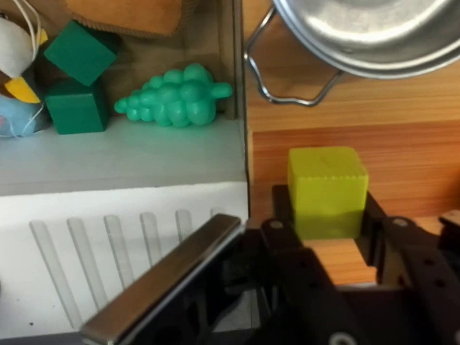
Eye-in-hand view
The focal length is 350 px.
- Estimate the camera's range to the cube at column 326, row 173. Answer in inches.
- Roughly 5.6 inches
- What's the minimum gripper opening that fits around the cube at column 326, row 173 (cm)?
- Roughly 3.1 centimetres
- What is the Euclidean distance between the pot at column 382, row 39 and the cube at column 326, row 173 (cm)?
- Roughly 6.0 centimetres
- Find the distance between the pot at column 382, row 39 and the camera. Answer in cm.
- Roughly 14.4 centimetres
